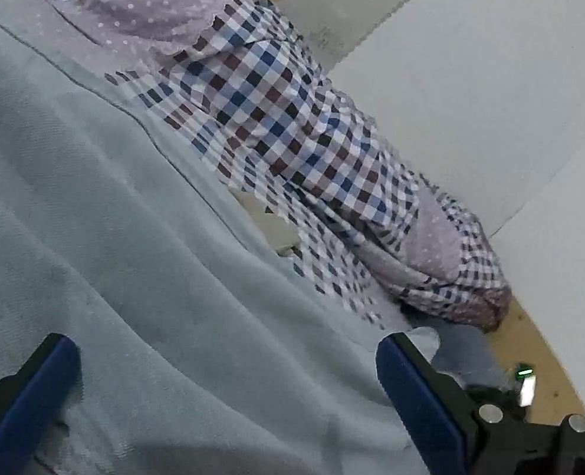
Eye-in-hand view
Of the two, the point at [508, 272] and the point at [143, 41], the one nearest the camera is the point at [143, 41].
The point at [494, 195] lies at roughly 142.2 cm from the camera.
The scene depth at the point at [314, 98] is 68.4 cm.
